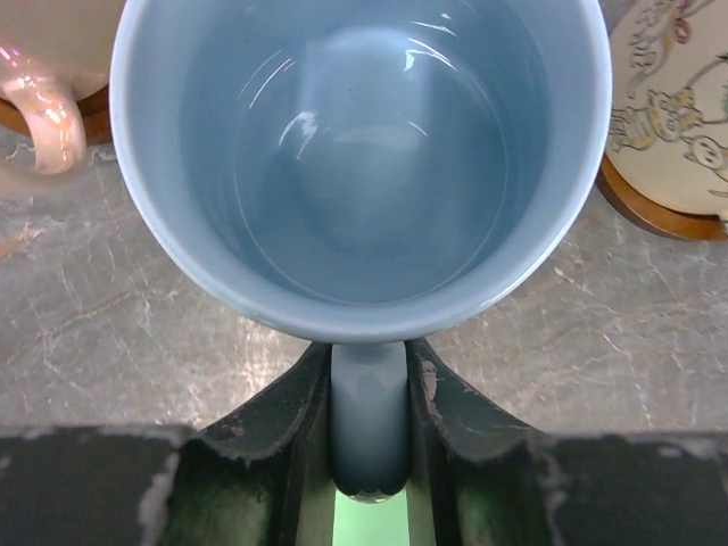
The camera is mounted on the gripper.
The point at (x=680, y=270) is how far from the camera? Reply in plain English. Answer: 8.8 inches or so.
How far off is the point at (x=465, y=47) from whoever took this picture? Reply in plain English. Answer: It's roughly 5.1 inches from the lens.
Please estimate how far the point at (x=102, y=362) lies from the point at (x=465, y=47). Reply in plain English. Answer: It comes to 8.1 inches.
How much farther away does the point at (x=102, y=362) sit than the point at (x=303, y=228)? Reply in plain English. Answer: The point at (x=102, y=362) is 2.9 inches farther back.
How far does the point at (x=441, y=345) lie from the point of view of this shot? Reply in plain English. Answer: The depth is 8.9 inches.
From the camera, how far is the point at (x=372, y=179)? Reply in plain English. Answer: 6.3 inches from the camera.
